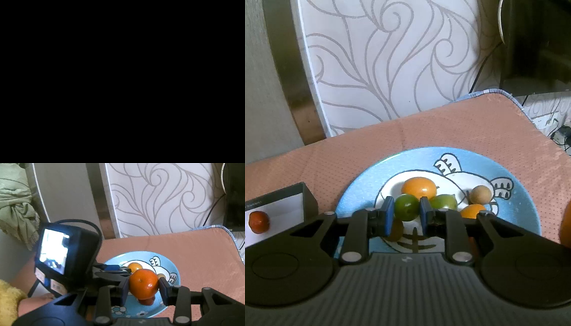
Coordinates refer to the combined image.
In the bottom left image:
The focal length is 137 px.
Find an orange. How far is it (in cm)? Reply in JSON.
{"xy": [143, 284], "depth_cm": 12.8}
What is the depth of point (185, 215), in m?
0.563
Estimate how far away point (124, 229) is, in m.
0.626
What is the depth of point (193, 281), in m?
0.307
